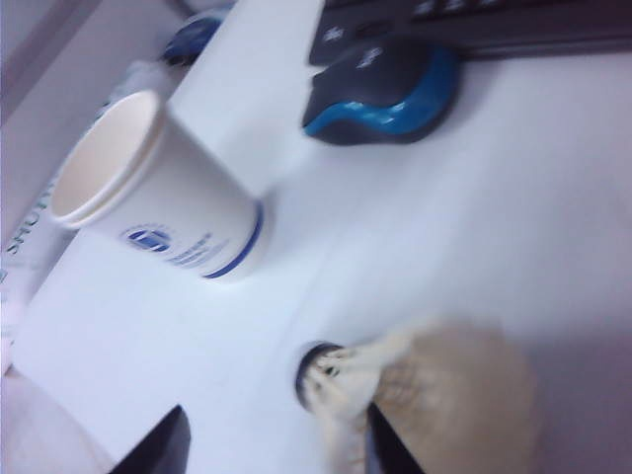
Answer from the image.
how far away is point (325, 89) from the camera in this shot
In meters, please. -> 0.245 m.
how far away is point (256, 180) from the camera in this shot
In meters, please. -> 0.300 m.
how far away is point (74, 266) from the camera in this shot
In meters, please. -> 0.391 m.
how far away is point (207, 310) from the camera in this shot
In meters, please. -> 0.259 m.
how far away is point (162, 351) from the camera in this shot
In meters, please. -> 0.264 m.
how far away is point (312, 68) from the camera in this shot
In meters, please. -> 0.331 m.
